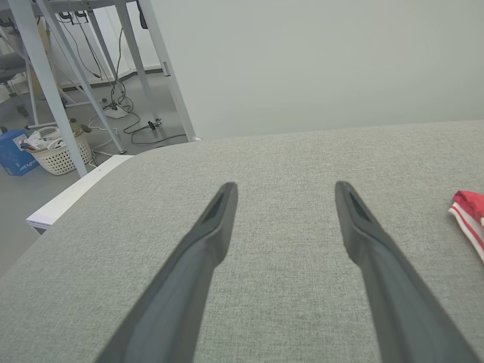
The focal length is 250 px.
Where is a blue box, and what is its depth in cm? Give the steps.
Location: (17, 160)
Endpoints: (3, 133), (23, 174)
Apparent size = sqrt((23 - 3)**2 + (174 - 133)**2) = 46 px
Physical size ~ 22.2 cm
Depth = focal length * physical size / apparent size = 250 * 22.2 / 46 = 120.7 cm
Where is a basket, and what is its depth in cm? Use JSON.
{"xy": [53, 159], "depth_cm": 113.7}
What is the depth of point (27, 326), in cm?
19.6
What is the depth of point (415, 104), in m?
0.593
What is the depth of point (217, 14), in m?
0.531
